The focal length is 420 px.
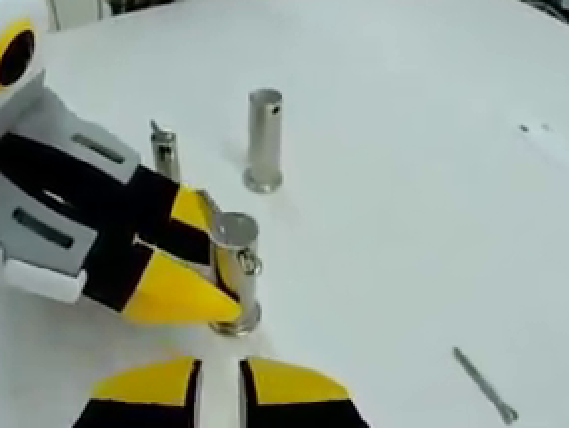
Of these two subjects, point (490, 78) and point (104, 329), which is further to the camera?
point (490, 78)

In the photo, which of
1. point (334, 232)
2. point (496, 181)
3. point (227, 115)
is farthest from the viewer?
point (227, 115)

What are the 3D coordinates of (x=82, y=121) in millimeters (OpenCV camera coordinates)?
(-93, -42, 175)

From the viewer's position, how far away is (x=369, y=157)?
1.007ft

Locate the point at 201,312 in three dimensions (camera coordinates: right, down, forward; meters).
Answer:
(-0.032, 0.039, 0.160)

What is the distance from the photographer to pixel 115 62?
1.330 feet

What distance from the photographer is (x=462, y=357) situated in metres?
0.195

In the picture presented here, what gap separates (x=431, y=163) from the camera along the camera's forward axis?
308 mm

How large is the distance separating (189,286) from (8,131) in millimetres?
101

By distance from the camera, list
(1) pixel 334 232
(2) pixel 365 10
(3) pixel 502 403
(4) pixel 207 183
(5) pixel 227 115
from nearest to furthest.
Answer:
1. (3) pixel 502 403
2. (1) pixel 334 232
3. (4) pixel 207 183
4. (5) pixel 227 115
5. (2) pixel 365 10

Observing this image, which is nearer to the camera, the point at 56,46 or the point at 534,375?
the point at 534,375

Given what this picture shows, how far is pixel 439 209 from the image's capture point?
0.272 metres

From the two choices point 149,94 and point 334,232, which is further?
point 149,94

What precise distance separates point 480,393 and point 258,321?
0.398 ft

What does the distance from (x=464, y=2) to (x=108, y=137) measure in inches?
29.89

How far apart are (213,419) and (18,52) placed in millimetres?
167

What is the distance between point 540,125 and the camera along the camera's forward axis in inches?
14.44

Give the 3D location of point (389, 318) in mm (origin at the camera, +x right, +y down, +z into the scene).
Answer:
(56, 54, 211)

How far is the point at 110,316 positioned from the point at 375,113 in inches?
10.58

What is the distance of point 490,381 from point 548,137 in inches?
10.85

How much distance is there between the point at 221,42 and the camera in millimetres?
451

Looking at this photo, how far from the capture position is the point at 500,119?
36.6 cm

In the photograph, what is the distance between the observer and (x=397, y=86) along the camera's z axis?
396 millimetres
